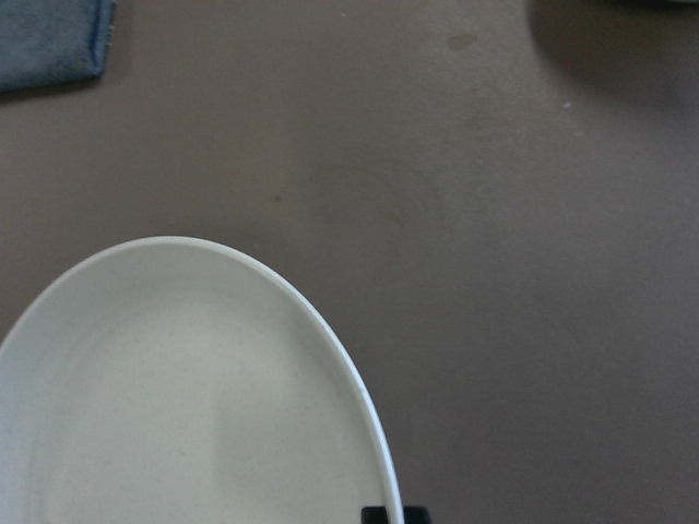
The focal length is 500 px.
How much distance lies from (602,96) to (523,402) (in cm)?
13.2

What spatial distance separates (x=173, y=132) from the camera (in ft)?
0.855

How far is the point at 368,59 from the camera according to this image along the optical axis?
9.69 inches

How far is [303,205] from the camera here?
23.2cm

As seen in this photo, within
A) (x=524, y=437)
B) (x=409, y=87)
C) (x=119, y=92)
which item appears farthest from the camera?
(x=119, y=92)

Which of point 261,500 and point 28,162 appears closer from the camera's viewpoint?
point 261,500

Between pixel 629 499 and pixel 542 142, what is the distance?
0.140 metres

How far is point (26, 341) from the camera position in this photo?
0.685ft

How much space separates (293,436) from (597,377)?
11.4 centimetres

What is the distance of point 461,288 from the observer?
0.205 metres

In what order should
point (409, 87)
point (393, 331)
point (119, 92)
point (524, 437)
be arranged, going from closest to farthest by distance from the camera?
point (524, 437) < point (393, 331) < point (409, 87) < point (119, 92)

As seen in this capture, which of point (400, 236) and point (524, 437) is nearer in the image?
point (524, 437)

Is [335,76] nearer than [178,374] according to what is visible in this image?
No

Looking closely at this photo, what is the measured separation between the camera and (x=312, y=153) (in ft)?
0.783

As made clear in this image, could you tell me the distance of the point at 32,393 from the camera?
213 millimetres

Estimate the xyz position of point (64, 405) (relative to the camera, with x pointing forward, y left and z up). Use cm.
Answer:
(21.5, 12.2, -6.2)

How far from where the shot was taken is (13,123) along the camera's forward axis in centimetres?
28.8

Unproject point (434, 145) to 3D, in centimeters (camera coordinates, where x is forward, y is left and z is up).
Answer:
(22.6, -3.7, 5.1)

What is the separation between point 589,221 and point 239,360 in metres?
0.149

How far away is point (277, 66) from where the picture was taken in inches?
10.13

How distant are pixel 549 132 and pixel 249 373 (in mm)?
160

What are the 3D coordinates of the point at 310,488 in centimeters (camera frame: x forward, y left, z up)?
(18.1, 1.4, -8.2)

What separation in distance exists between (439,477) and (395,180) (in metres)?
0.123
